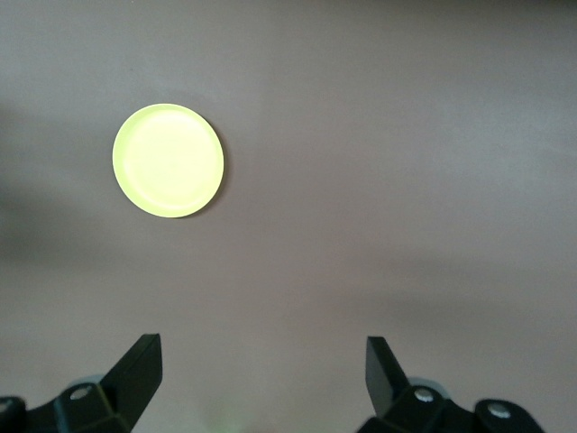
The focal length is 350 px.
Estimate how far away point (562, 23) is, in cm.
53.3
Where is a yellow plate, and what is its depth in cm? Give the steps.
Position in the image: (167, 152)
Edges: (168, 104), (168, 216)
Size in the image = 216 - 104 = 112 px
True size ≈ 18.6 cm
Distance from the camera = focal length * true size / size in the image = 350 * 18.6 / 112 = 58.1 cm
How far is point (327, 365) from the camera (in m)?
0.64
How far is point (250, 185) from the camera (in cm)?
59.1
